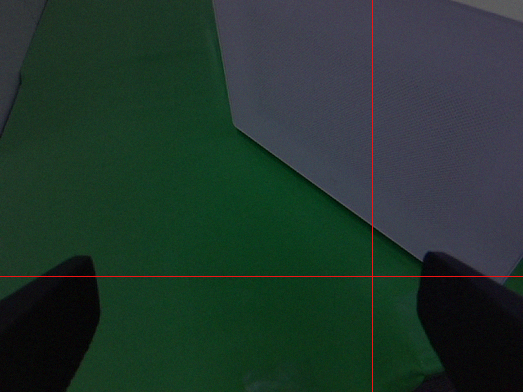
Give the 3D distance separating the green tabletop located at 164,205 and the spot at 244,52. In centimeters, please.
approximately 12.4 centimetres
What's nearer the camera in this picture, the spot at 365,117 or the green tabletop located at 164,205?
the spot at 365,117
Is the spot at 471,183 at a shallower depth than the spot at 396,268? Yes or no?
yes
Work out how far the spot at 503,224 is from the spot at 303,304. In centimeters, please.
approximately 12.3 centimetres
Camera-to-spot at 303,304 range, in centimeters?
approximately 30.1 centimetres
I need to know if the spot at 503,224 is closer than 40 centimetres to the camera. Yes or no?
yes
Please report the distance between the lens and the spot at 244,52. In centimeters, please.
approximately 33.3 centimetres
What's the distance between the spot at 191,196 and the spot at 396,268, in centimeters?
approximately 15.5 centimetres
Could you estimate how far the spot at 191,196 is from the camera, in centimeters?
approximately 36.9 centimetres
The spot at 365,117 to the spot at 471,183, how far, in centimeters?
approximately 6.5 centimetres
